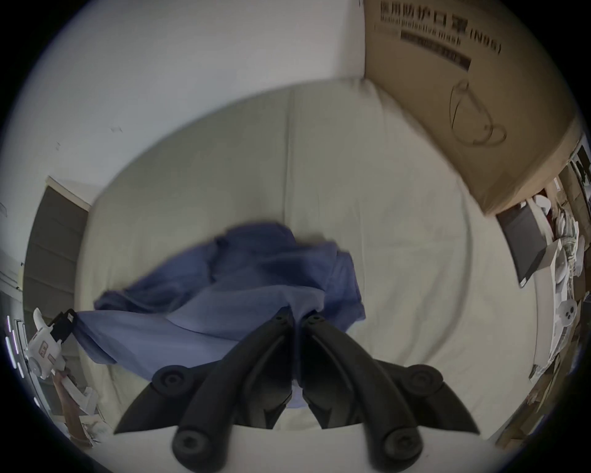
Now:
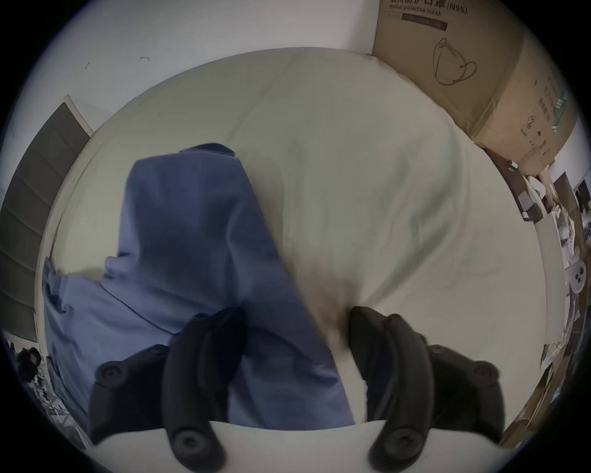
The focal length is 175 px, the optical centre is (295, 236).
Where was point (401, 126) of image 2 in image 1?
[422, 274]
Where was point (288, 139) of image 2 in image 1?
hidden
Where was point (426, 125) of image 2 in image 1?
[446, 245]
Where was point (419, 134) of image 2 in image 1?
[437, 275]
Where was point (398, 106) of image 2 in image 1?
[421, 227]
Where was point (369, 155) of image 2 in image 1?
[390, 340]
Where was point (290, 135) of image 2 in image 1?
hidden
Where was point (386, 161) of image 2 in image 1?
[402, 338]
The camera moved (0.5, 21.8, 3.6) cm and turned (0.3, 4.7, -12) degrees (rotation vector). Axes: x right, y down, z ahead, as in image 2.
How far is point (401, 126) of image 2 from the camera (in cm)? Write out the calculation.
Match in image 1: (422, 274)
Lens distortion: too large to triangulate
Depth by eye ≈ 16.1 cm
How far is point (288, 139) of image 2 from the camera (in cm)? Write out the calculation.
Match in image 1: hidden, so can't triangulate
Depth by eye ≈ 14.4 cm
